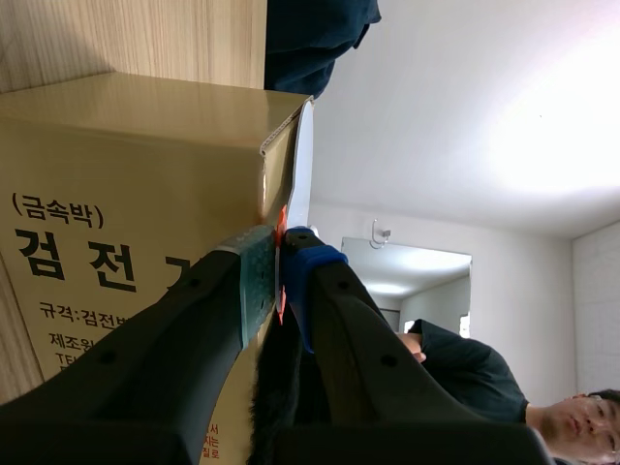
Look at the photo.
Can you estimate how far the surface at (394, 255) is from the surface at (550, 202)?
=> 1.03 metres
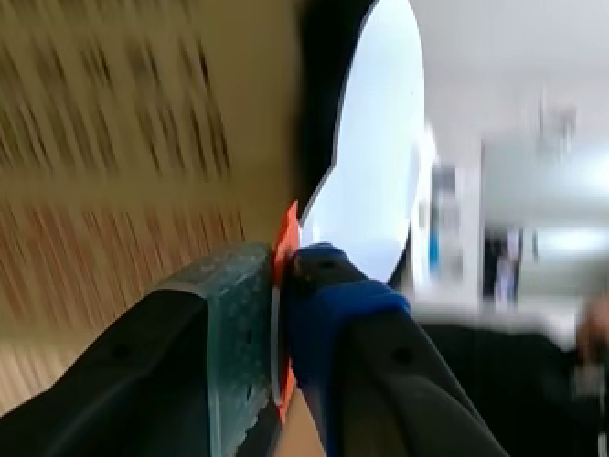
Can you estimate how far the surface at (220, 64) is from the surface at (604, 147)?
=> 2.58 metres
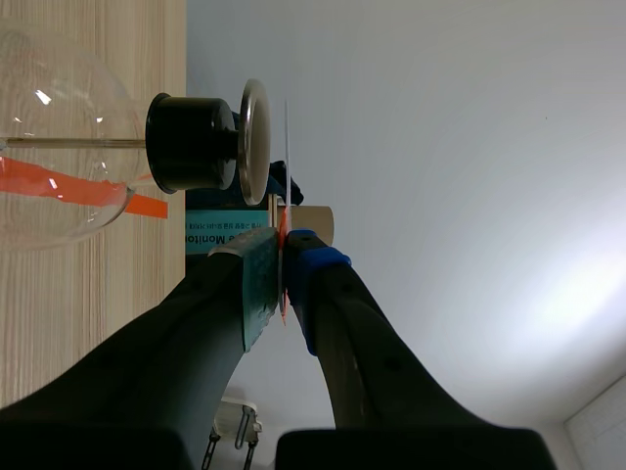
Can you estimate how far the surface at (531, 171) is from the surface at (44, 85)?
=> 1.20 metres
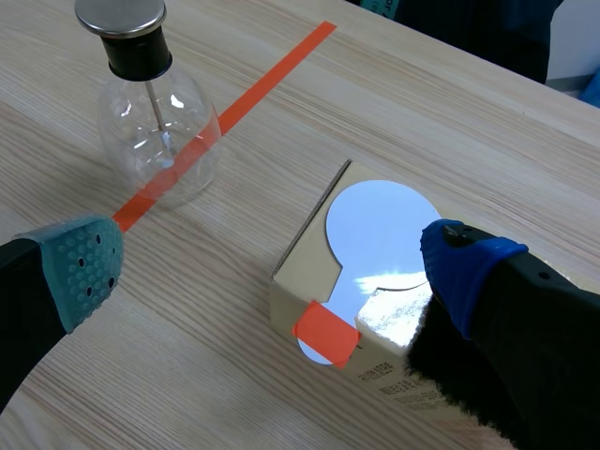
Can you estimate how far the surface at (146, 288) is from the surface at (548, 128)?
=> 0.46 metres
